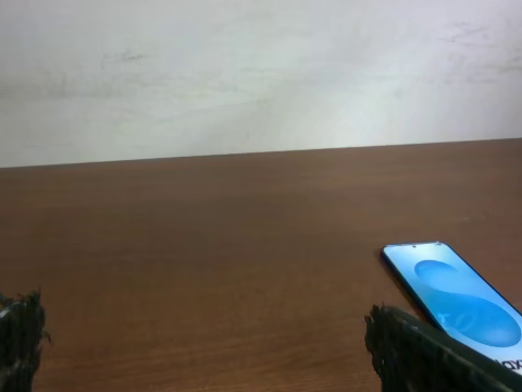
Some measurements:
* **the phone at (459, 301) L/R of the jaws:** right
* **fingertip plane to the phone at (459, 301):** 17.3 centimeters
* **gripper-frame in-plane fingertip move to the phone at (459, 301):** 22.4 centimeters right; 15.2 centimeters down
